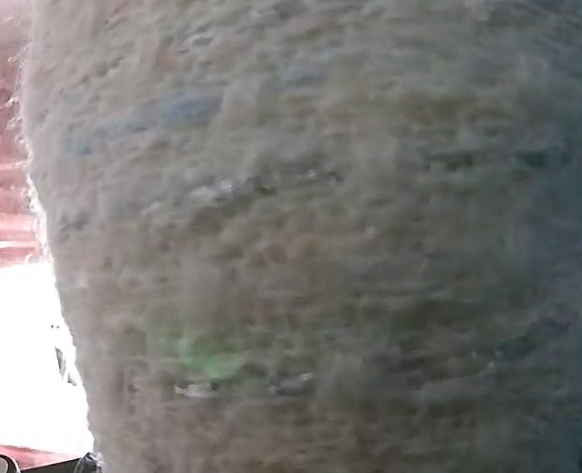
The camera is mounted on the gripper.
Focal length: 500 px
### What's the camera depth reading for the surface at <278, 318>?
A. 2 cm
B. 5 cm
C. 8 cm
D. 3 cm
B

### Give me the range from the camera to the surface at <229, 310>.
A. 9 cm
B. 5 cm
B

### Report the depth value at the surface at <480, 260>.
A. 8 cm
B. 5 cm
B

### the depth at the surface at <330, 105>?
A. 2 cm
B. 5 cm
B

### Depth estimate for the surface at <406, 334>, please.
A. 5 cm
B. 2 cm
A

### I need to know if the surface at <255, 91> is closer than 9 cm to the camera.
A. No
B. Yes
B

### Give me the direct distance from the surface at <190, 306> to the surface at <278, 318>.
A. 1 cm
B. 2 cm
A

